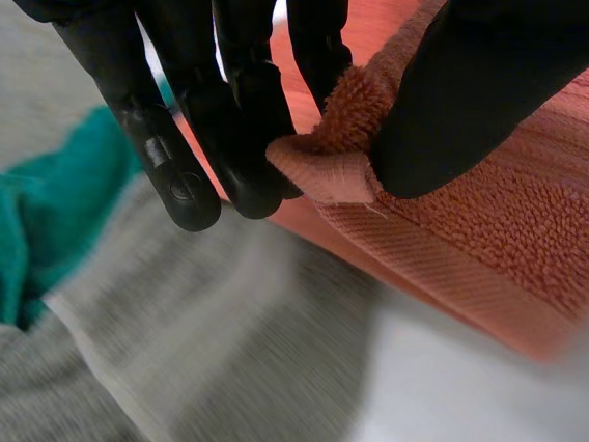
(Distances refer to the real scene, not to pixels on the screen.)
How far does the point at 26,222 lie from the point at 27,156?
1.096ft

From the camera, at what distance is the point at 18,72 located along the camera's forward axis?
0.576 m

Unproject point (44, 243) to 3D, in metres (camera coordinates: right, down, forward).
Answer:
(-0.212, 0.019, 0.345)

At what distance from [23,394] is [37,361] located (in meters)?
0.022

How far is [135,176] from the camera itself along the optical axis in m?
0.417

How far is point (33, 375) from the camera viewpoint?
0.274m

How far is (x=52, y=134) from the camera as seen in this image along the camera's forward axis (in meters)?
0.622

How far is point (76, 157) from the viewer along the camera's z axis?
0.394 m

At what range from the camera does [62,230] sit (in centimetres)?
36.0

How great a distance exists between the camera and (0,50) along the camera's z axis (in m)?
0.559

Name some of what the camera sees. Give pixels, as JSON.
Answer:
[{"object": "towel", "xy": [517, 227]}]

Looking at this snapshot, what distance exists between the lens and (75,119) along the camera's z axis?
2.085 feet

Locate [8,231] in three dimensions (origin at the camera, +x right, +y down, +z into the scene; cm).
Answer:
(-23.2, 0.9, 33.0)
